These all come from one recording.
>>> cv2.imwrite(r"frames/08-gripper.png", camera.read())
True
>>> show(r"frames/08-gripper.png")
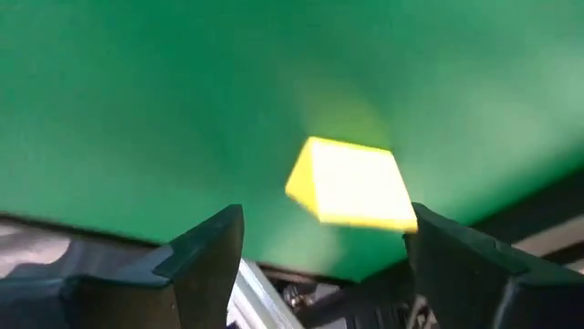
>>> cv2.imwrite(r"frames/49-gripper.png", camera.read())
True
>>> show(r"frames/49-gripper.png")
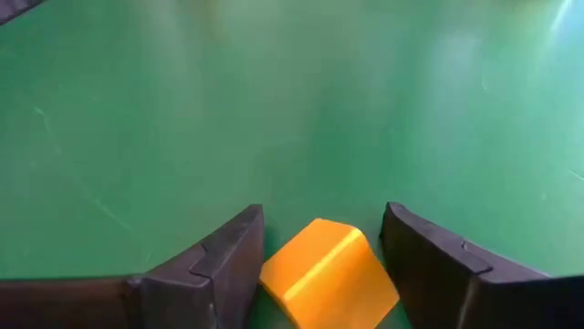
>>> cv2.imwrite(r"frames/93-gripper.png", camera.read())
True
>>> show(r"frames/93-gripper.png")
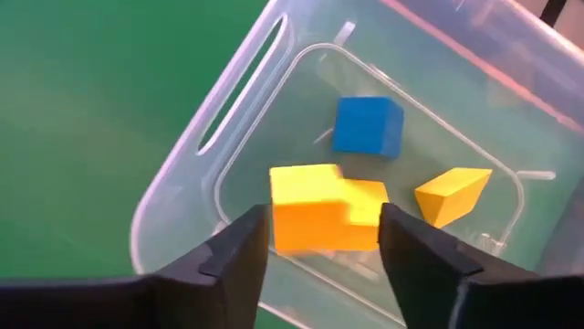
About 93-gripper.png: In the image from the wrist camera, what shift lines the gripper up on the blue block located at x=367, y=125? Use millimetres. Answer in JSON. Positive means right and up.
{"right_mm": 27, "up_mm": 20}

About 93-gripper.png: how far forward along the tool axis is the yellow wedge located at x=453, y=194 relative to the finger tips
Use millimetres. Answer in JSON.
{"answer_mm": 52}

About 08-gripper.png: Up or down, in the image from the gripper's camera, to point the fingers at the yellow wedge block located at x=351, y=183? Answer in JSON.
{"answer": "up"}

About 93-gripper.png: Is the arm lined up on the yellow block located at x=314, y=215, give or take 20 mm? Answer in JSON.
{"answer": true}

